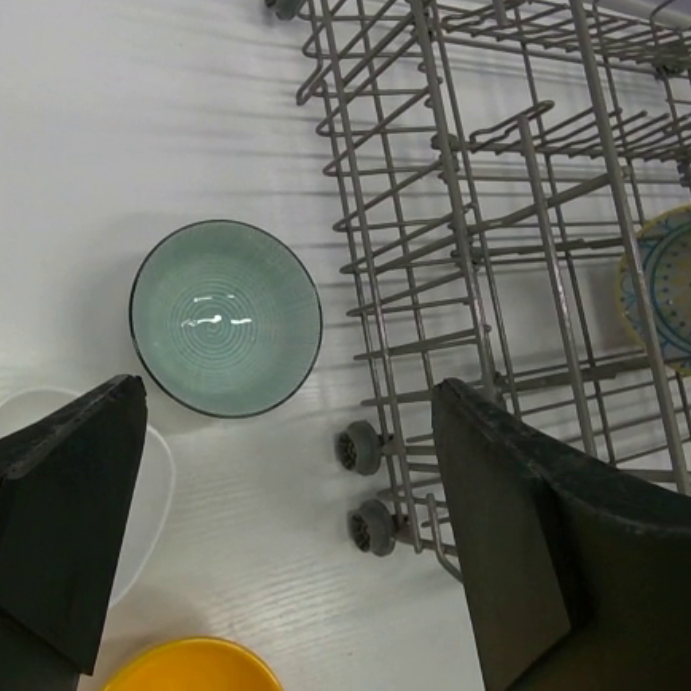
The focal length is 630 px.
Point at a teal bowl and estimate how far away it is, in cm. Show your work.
Pixel: (223, 300)
Opposite edges: (170, 236), (281, 402)
Size in the image = sqrt((281 - 170)^2 + (402 - 236)^2) = 200 px
Real size: about 11.2 cm
Depth = focal length * real size / size in the image = 630 * 11.2 / 200 = 35.3 cm
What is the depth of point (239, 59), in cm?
44.7
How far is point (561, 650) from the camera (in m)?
0.07
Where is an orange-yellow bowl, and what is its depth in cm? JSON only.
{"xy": [191, 663], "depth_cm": 31.8}
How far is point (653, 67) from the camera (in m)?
0.63
